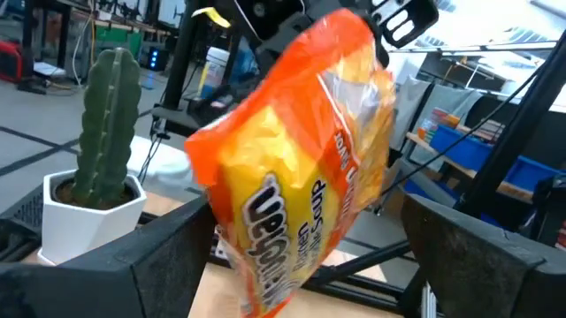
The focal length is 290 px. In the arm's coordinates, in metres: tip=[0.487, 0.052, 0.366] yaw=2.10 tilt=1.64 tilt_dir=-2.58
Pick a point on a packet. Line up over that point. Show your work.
Packet: pixel (289, 157)
Where the gripper would land: (286, 276)
Error right in the picture ≈ -0.018 m
Error up in the picture ≈ -0.022 m (as if seen from straight overhead; perspective puts the point's pixel above the landing spot)
Picture right, in the arm's axes = (cos(yaw), sin(yaw)) = (cos(2.10), sin(2.10)) = (-0.505, 0.863)
Picture up, in the arm's axes = (-sin(yaw), cos(yaw)) = (-0.863, -0.505)
Move = error right × picture right + error up × picture up = -0.018 × (-0.505, 0.863) + (-0.022) × (-0.863, -0.505) = (0.028, -0.004) m
Target = tip + move = (0.487, 0.052) + (0.028, -0.004) = (0.515, 0.048) m
Distance to move = √(0.028² + (-0.004)²) = 0.028 m
Lined up to begin with (within 0.02 m)? 0.028 ≥ 0.02, so no
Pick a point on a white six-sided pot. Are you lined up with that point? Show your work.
White six-sided pot: pixel (80, 229)
Where the gripper would land: (286, 276)
Error right in the picture ≈ -0.238 m
Error up in the picture ≈ 0.255 m
Picture right, in the arm's axes = (cos(yaw), sin(yaw)) = (cos(2.10), sin(2.10)) = (-0.505, 0.863)
Picture up, in the arm's axes = (-sin(yaw), cos(yaw)) = (-0.863, -0.505)
Move = error right × picture right + error up × picture up = -0.238 × (-0.505, 0.863) + 0.255 × (-0.863, -0.505) = (-0.100, -0.334) m
Target = tip + move = (0.487, 0.052) + (-0.100, -0.334) = (0.387, -0.282) m
Distance to move = √((-0.100)² + (-0.334)²) = 0.349 m
Lined up (within 0.02 m)? 0.349 ≥ 0.02, so no
